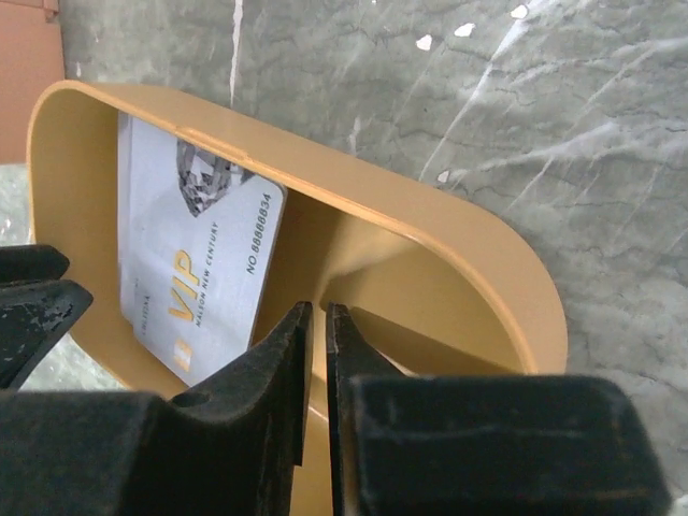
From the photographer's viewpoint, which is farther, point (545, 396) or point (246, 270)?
point (246, 270)

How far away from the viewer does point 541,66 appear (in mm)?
109

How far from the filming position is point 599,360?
118 mm

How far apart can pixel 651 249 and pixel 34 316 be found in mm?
180

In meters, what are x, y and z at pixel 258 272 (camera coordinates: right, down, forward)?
(-0.024, 0.004, 0.129)

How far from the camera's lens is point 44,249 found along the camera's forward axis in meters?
0.179

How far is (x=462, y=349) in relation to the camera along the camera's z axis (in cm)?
13.1

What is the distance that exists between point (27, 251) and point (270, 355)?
13.3 cm

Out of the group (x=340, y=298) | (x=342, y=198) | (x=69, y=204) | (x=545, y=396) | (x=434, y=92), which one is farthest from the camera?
(x=69, y=204)

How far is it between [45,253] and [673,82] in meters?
0.206

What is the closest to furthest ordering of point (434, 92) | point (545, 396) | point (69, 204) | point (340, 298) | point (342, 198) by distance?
point (545, 396) → point (342, 198) → point (434, 92) → point (340, 298) → point (69, 204)

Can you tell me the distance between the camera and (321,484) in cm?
15.5

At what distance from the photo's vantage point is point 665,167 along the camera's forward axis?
0.101 meters

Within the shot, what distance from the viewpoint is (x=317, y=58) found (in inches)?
5.58

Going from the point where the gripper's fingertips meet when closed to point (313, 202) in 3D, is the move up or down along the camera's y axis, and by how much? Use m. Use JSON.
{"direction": "up", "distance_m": 0.036}

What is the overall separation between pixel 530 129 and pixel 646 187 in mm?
29

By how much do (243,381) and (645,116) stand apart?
0.100 metres

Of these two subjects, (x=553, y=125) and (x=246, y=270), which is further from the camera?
(x=246, y=270)

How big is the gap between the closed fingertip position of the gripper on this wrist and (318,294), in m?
0.011

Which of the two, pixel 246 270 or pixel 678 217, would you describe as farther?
pixel 246 270

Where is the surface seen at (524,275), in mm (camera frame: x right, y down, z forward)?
(39, 4, 103)

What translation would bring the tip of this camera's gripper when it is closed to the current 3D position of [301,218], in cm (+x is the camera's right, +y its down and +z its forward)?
(-0.6, -3.1, 0.3)

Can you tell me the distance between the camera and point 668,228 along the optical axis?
0.339 ft

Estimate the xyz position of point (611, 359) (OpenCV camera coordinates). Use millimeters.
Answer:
(67, 25, 117)

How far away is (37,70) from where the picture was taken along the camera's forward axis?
20.9 cm

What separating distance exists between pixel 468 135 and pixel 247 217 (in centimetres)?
6.2

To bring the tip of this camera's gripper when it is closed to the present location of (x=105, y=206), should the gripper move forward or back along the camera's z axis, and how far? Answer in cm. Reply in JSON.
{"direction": "forward", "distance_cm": 3.9}
